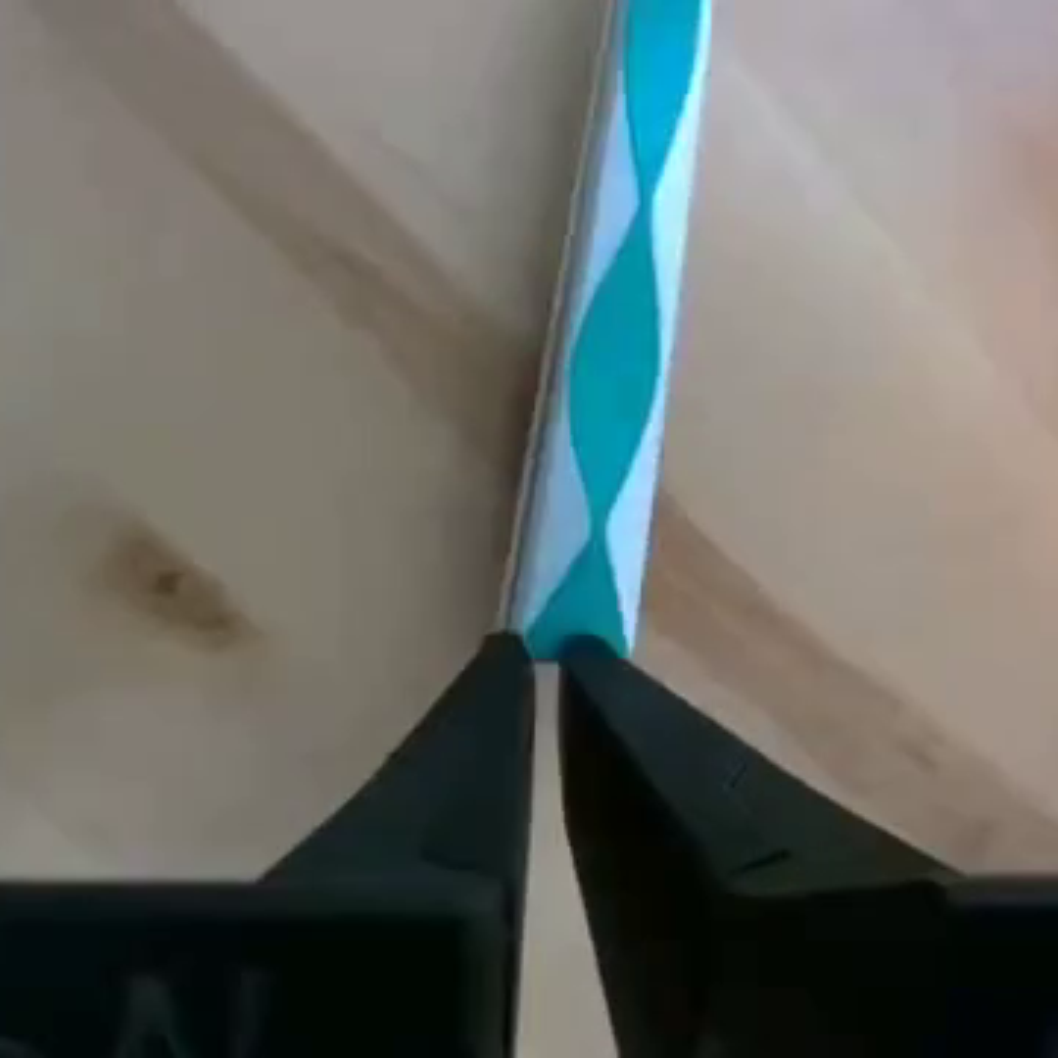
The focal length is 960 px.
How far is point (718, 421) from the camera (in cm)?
11.8
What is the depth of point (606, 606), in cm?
10.6
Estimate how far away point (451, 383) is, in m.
0.110
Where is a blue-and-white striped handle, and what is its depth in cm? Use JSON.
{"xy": [601, 351], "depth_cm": 10.5}
